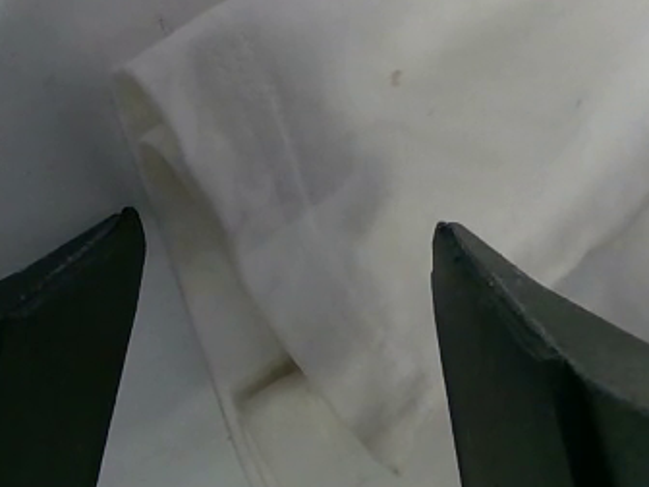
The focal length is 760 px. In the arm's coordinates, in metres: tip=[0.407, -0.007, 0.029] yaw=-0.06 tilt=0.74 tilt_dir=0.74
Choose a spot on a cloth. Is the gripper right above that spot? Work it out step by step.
Cloth: at (611, 33)
Where the gripper would land: (247, 205)
Error right in the image ~ 0.109 m
Error up in the image ~ 0.025 m
Image right, in the arm's axes = (cos(yaw), sin(yaw)) = (cos(-0.06), sin(-0.06)) = (0.998, -0.060)
Image up, in the arm's axes = (-sin(yaw), cos(yaw)) = (0.060, 0.998)
Move = error right * image right + error up * image up = 0.109 * (0.998, -0.060) + 0.025 * (0.060, 0.998) = (0.110, 0.018) m
Goal = tip + move = (0.407, -0.007) + (0.110, 0.018) = (0.517, 0.011) m
Length of the move = sqrt(0.110**2 + 0.018**2) = 0.111 m
Lined up (within 0.02 m)? 0.111 >= 0.02, so no
